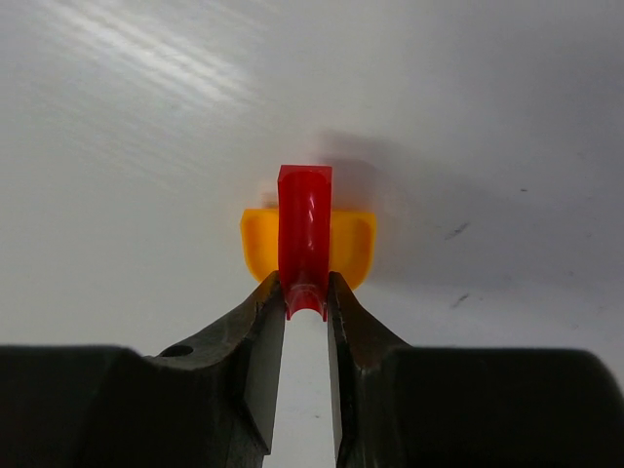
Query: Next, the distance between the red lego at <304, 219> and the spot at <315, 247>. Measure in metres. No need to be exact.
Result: 0.01 m.
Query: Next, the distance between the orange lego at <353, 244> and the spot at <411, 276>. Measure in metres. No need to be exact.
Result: 0.04 m.
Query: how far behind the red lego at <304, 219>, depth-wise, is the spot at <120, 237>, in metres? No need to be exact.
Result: 0.05 m.
